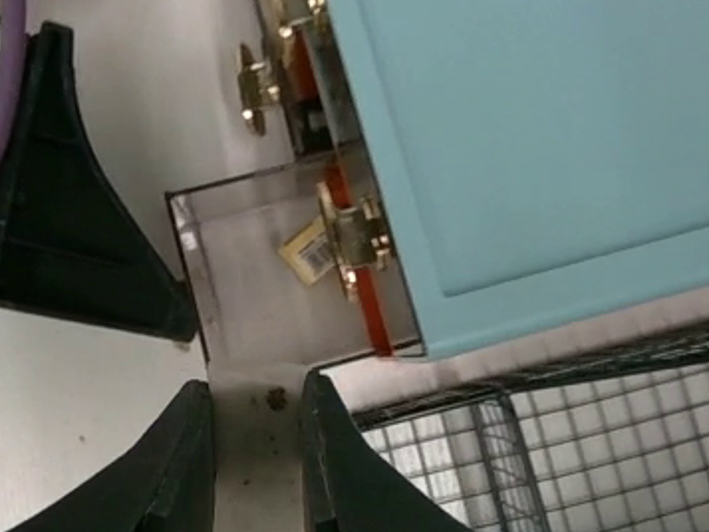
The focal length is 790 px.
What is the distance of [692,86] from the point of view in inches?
8.82

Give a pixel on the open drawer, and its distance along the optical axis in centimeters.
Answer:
(277,280), 35.6 centimeters

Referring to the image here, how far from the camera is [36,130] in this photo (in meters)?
0.260

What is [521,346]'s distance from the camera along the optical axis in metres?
0.359

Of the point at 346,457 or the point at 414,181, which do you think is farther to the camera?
the point at 414,181

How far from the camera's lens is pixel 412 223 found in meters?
0.213

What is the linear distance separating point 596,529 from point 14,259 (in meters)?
0.269

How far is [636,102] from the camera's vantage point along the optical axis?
22.2 cm

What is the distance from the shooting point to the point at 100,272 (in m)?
0.278

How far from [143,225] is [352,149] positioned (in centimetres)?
15.0

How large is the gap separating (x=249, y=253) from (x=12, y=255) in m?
0.116

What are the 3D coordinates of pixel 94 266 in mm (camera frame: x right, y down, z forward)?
(-94, 0, 277)

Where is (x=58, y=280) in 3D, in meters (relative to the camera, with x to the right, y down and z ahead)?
(-0.106, 0.005, 0.272)

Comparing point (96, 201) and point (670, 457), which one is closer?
point (96, 201)

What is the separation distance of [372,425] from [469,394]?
0.045m

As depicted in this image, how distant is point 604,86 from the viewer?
0.223 meters

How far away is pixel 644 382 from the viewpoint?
1.184 ft

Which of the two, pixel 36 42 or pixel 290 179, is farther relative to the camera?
pixel 290 179
